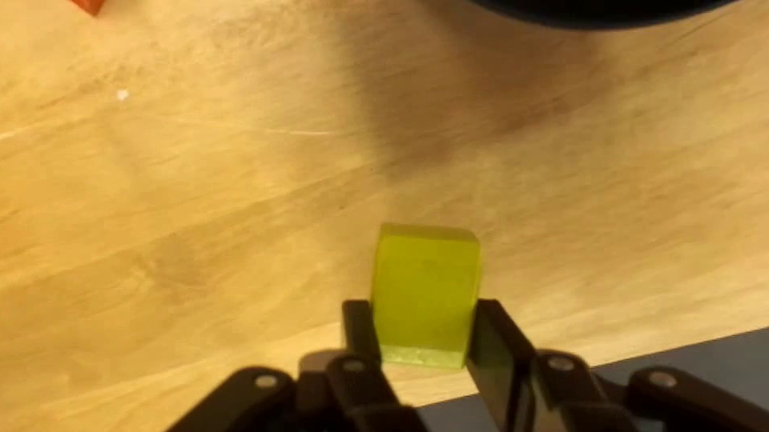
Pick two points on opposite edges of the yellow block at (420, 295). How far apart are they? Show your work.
Actual size ≈ 2.8 cm
Opposite edges: (372, 291), (476, 301)
Apparent size = √((476 − 372)² + (301 − 291)²) = 104 px
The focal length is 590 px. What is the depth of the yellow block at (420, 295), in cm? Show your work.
Depth = focal length × actual size ÷ apparent size = 590 × 2.8 ÷ 104 = 15.9 cm
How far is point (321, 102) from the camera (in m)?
0.25
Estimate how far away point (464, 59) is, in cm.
23.5
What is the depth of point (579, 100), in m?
0.24
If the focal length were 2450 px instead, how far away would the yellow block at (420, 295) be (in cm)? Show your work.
Depth = focal length × actual size ÷ apparent size = 2450 × 2.8 ÷ 104 = 66.0 cm
